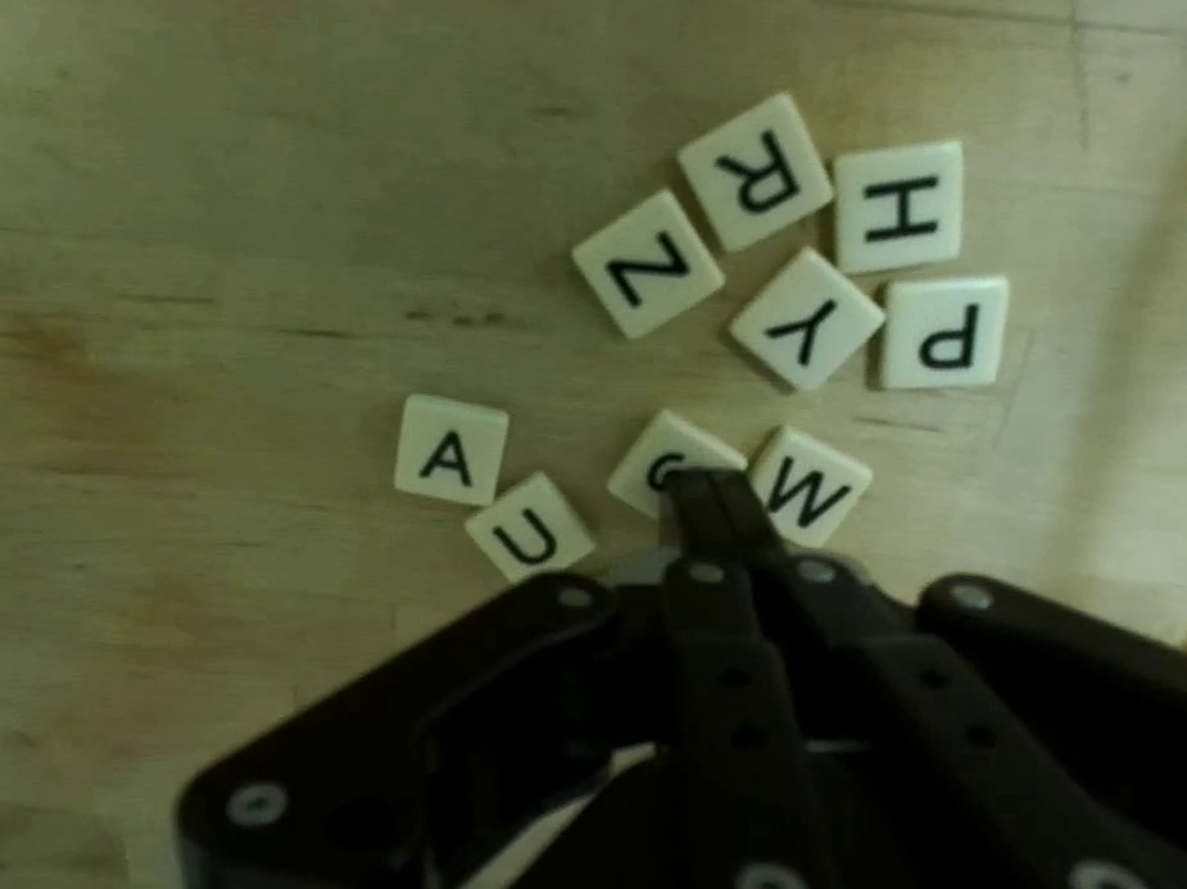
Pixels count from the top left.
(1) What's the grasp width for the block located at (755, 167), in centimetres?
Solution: 1.9 centimetres
